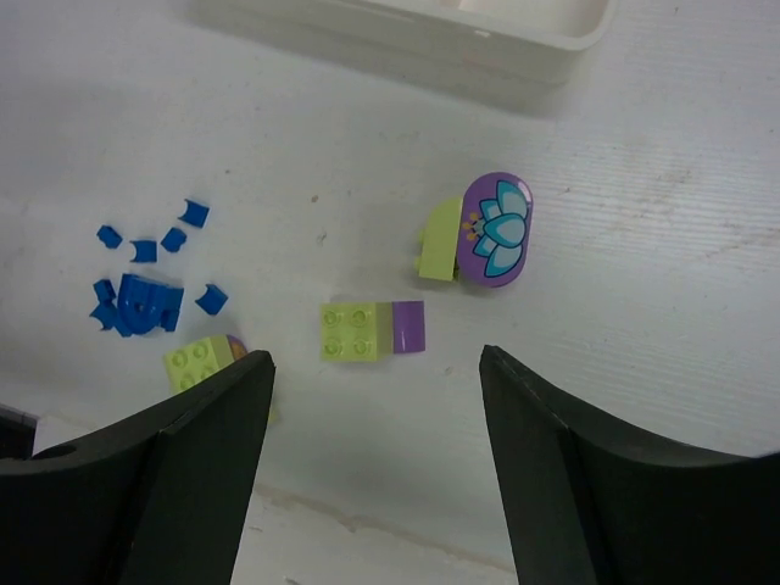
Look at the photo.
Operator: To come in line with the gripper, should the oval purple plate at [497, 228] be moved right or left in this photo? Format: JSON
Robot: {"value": "left"}
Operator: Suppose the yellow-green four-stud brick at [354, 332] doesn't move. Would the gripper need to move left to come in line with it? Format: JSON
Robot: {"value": true}
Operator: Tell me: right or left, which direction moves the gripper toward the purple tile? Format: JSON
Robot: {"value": "right"}
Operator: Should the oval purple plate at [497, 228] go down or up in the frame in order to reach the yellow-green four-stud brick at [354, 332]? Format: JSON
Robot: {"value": "down"}
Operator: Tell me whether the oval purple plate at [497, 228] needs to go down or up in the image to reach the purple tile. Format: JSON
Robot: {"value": "down"}
